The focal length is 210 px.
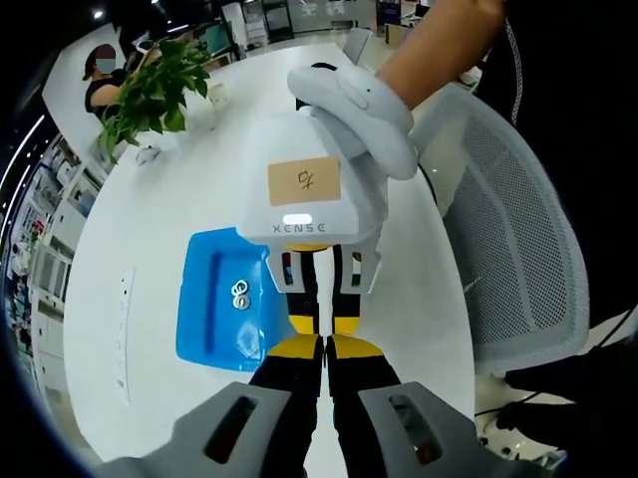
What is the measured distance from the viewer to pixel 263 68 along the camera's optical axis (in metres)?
0.776

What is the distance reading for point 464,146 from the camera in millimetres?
272

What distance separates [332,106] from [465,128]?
0.336 m

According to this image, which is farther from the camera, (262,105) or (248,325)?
(262,105)

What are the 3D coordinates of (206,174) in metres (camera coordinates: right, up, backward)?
(-0.250, 0.140, -0.388)

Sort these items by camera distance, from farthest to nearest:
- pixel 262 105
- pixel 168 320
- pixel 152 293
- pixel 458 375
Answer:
pixel 262 105, pixel 152 293, pixel 168 320, pixel 458 375

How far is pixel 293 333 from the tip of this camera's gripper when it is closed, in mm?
134

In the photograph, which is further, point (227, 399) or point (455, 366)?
point (455, 366)

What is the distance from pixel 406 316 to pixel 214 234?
262mm

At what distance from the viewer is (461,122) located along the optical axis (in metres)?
0.261

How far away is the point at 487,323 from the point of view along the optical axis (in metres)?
0.206

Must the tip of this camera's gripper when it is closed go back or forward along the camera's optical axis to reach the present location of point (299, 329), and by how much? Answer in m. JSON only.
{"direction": "forward", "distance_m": 0.054}

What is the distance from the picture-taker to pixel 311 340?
105 millimetres

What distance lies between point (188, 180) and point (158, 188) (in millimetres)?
119

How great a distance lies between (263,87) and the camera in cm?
60.3

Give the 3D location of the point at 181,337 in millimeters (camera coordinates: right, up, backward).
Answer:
(-170, -117, -191)

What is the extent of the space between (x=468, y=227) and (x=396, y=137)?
0.999 feet

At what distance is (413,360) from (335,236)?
0.214 m

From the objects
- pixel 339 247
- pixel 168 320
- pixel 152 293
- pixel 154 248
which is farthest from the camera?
pixel 154 248

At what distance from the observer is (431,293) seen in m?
0.236

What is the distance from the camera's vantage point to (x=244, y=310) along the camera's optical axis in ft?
0.813

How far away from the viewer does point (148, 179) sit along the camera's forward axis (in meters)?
0.435

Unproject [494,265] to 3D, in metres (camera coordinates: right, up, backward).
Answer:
(0.241, -0.036, -0.223)

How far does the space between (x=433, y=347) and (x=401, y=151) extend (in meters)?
0.236

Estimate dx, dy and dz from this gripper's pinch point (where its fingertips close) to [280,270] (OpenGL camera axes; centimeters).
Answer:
(-3.7, 3.5, -4.4)

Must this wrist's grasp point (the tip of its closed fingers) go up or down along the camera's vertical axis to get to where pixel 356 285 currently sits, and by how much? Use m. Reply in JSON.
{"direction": "up", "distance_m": 0.024}

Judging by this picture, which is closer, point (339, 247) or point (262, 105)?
point (339, 247)
